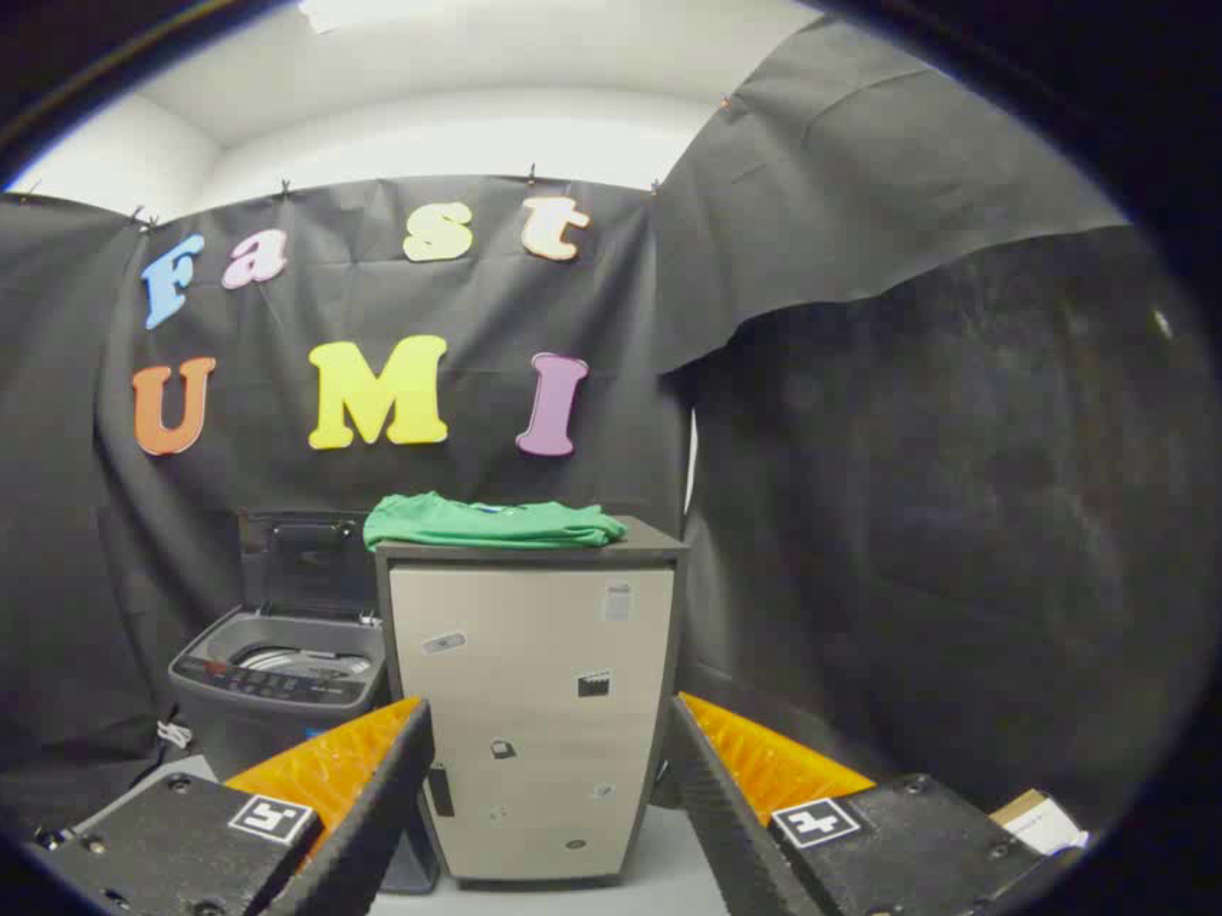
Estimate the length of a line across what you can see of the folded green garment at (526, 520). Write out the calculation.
True size: about 35.1 cm
Endpoints: (364, 522), (618, 519)
Size in pixels = sqrt((618 - 364)^2 + (522 - 519)^2) = 254 px
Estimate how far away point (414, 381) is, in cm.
105.3
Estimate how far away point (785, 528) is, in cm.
87.0
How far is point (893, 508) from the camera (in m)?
0.58
